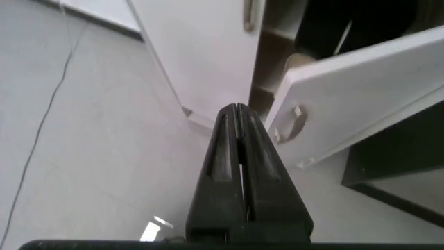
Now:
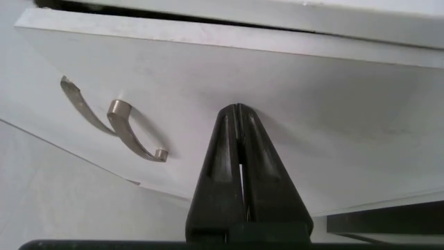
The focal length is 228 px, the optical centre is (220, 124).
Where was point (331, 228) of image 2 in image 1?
[343, 182]
